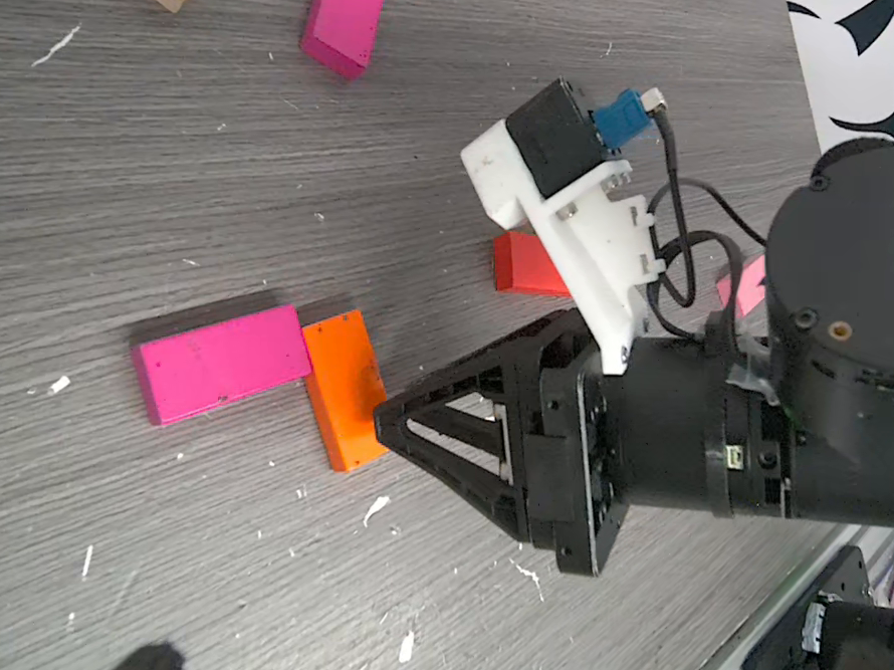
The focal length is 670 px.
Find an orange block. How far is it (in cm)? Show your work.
Position in the image: (345, 381)
Endpoints: (325, 320), (368, 461)
Size in the image = sqrt((368 - 325)^2 + (461 - 320)^2) = 147 px
Actual size ≈ 5.9 cm
Depth = focal length * actual size / size in the image = 670 * 5.9 / 147 = 26.9 cm
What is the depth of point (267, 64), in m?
0.30
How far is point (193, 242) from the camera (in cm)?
27.0
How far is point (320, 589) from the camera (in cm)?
28.1
